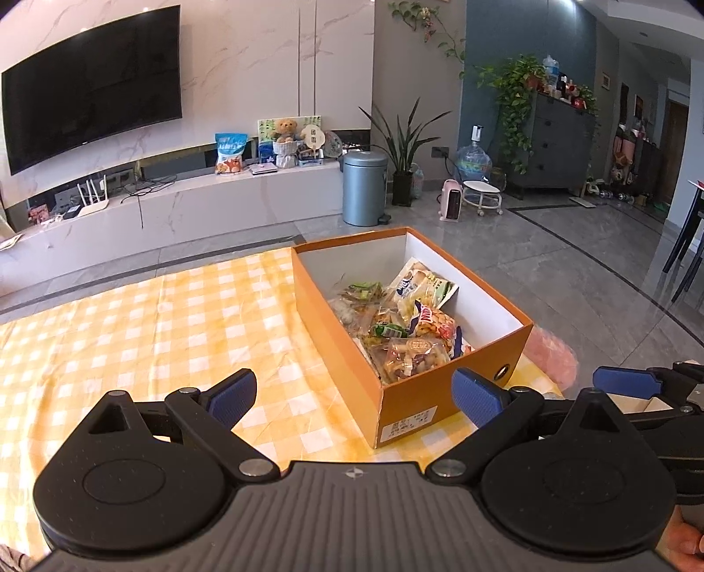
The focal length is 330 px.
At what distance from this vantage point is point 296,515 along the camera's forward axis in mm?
46

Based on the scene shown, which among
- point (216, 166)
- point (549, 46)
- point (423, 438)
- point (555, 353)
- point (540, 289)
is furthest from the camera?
point (549, 46)

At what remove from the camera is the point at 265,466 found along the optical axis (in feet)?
0.198

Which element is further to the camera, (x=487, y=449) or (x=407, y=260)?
(x=407, y=260)

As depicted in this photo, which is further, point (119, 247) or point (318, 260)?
point (119, 247)

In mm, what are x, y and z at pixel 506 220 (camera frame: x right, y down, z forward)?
(988, -478, 1937)

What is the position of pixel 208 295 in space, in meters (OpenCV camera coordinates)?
(-0.254, 0.004, 0.533)

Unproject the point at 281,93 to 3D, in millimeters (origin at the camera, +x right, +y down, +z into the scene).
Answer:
(-413, -1147, 1594)

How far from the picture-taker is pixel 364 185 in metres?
1.637

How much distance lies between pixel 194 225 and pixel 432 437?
164.8 cm

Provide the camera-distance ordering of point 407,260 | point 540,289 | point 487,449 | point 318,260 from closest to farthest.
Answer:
point 487,449 < point 318,260 < point 407,260 < point 540,289

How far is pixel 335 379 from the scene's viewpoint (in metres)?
0.379

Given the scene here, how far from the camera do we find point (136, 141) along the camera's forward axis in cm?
138.8

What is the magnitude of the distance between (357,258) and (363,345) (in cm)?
16.3

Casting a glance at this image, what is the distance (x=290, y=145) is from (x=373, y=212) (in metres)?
0.603

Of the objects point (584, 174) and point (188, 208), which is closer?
point (188, 208)

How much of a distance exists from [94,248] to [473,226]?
2.160 m

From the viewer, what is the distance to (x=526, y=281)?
1336 millimetres

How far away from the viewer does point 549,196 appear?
252.2 centimetres

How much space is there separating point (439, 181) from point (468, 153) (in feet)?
1.034

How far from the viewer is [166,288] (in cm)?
54.6

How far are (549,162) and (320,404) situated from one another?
2.788 metres

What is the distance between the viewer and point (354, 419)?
344mm
